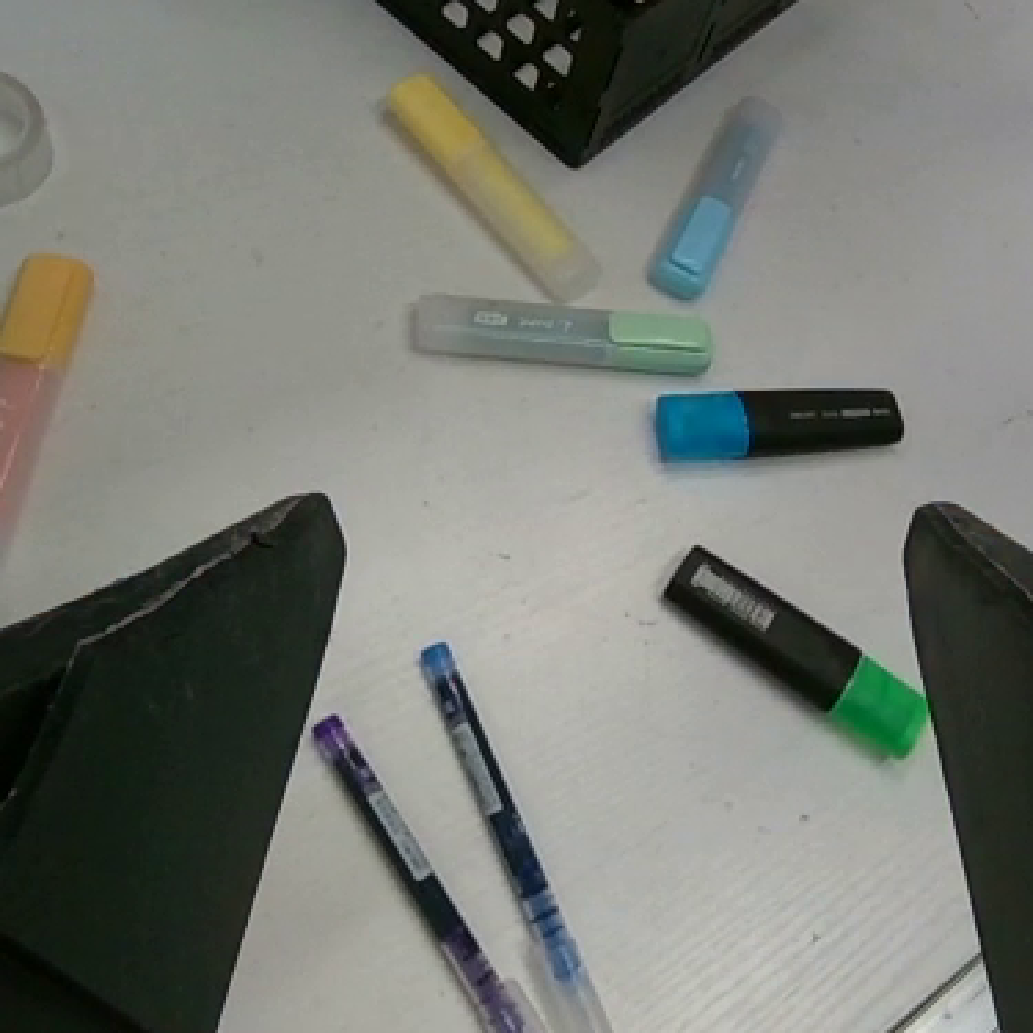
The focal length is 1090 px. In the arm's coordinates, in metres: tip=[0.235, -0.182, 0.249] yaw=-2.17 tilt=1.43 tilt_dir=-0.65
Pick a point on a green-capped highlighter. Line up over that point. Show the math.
Green-capped highlighter: pixel (453, 323)
Going straight down, the gripper lands at: (425, 813)
Error right in the image ~ -0.011 m (measured in the arm's xy plane; from this camera angle, the point appears right of the landing spot)
Error up in the image ~ 0.173 m
Image right, in the arm's axes = (cos(yaw), sin(yaw)) = (cos(-2.17), sin(-2.17)) = (-0.564, -0.826)
Image up, in the arm's axes = (-sin(yaw), cos(yaw)) = (0.826, -0.564)
Move = error right * image right + error up * image up = -0.011 * (-0.564, -0.826) + 0.173 * (0.826, -0.564) = (0.149, -0.088) m
New position = tip + move = (0.235, -0.182) + (0.149, -0.088) = (0.384, -0.270) m
Distance to move = sqrt(0.149**2 + (-0.088)**2) = 0.173 m
Lined up before moving (within 0.02 m)? 0.173 >= 0.02, so no
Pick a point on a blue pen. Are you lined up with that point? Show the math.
Blue pen: pixel (692, 246)
Going straight down, the gripper lands at: (425, 813)
Error right in the image ~ 0.083 m
Error up in the image ~ 0.226 m
Image right, in the arm's axes = (cos(yaw), sin(yaw)) = (cos(-2.17), sin(-2.17)) = (-0.564, -0.826)
Image up, in the arm's axes = (-sin(yaw), cos(yaw)) = (0.826, -0.564)
Move = error right * image right + error up * image up = 0.083 * (-0.564, -0.826) + 0.226 * (0.826, -0.564) = (0.140, -0.196) m
New position = tip + move = (0.235, -0.182) + (0.140, -0.196) = (0.375, -0.378) m
Distance to move = sqrt(0.140**2 + (-0.196)**2) = 0.241 m
Lined up (within 0.02 m)? 0.241 >= 0.02, so no
